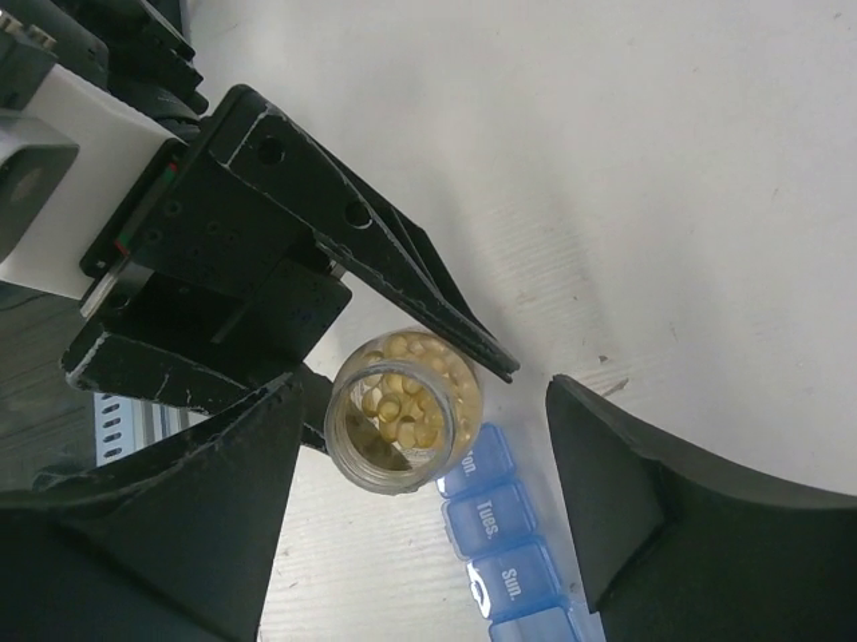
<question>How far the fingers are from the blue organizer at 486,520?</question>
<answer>Something like 0.129 m.</answer>
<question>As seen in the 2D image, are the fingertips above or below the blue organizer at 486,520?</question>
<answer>In the 2D image, the fingertips are above the blue organizer at 486,520.</answer>
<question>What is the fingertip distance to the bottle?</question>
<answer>About 0.012 m straight-line.</answer>
